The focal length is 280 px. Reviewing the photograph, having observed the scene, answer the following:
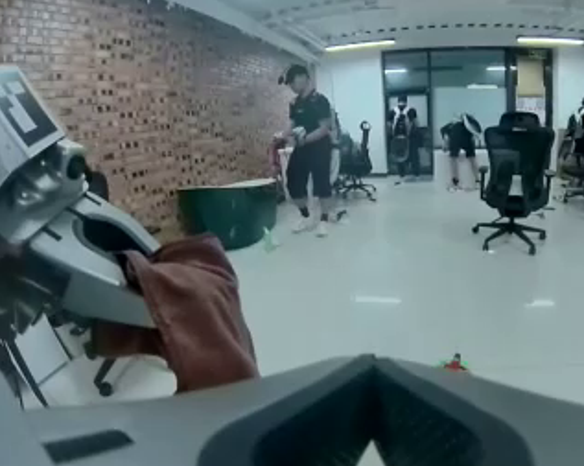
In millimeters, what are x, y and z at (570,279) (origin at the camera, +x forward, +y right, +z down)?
(1259, 1820, 371)

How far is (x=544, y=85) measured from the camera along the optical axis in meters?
3.380

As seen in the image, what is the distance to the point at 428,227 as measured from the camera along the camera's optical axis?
8.512 feet

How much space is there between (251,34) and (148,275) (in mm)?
4219

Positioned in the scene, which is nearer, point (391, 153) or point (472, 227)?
point (472, 227)

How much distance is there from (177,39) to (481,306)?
11.242ft

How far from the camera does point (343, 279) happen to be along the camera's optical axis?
1.984 metres

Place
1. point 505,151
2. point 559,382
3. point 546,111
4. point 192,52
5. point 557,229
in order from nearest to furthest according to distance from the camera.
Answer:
1. point 559,382
2. point 505,151
3. point 557,229
4. point 192,52
5. point 546,111

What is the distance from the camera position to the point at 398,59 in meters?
4.360

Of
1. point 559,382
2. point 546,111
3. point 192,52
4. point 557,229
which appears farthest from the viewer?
point 546,111

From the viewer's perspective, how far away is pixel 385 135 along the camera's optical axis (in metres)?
4.933

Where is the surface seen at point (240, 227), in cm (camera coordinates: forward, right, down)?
(277.0, -49.7, -5.1)

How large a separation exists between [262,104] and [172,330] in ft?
13.591

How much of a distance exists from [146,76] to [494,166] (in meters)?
3.036

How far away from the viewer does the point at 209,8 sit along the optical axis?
2662mm

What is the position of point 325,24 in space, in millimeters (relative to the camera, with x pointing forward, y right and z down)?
(3964, 362, -3475)

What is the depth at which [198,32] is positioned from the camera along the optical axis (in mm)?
2624

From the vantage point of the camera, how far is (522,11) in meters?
2.603

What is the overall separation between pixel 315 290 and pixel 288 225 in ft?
4.881

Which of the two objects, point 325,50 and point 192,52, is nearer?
point 192,52

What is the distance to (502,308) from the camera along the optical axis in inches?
49.84

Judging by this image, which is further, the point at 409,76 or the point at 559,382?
the point at 409,76

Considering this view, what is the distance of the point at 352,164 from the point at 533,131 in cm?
285.2
